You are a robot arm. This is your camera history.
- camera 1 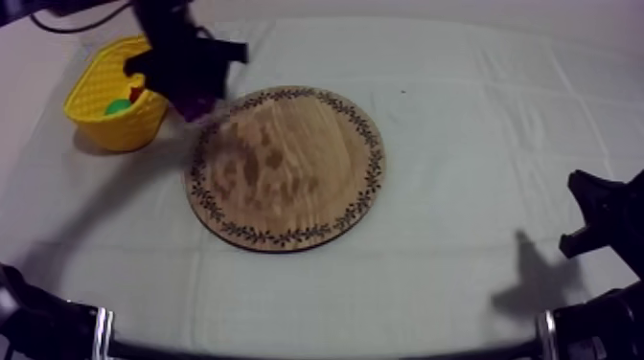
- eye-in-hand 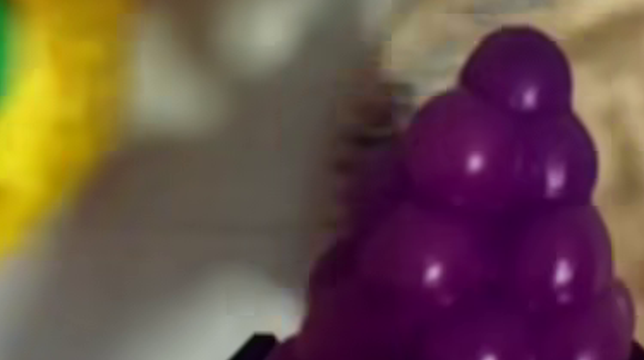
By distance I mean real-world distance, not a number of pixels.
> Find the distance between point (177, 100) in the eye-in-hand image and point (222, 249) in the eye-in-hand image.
Approximately 7 centimeters
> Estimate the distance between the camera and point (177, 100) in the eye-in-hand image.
Approximately 30 centimeters
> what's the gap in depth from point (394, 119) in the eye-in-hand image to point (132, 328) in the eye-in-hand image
Approximately 5 centimeters
